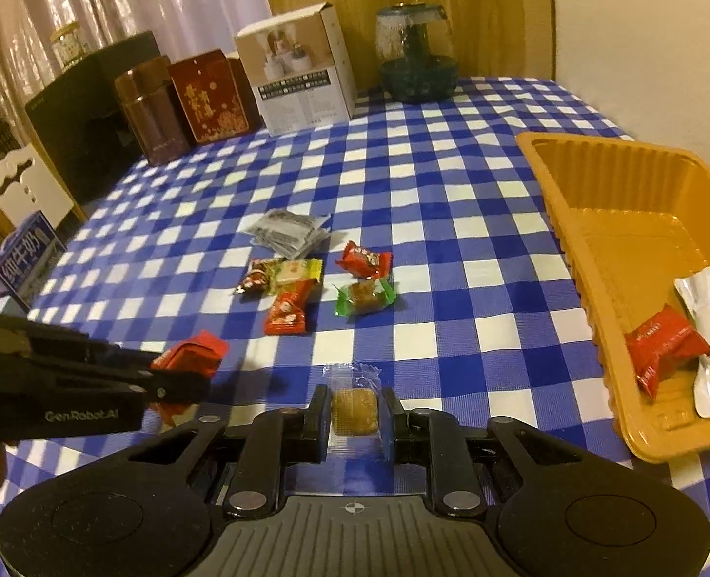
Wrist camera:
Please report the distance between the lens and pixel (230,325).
28.5 centimeters
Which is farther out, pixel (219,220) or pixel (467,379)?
pixel (219,220)
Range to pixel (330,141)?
48.5 centimeters
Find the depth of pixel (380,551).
4.4 centimeters
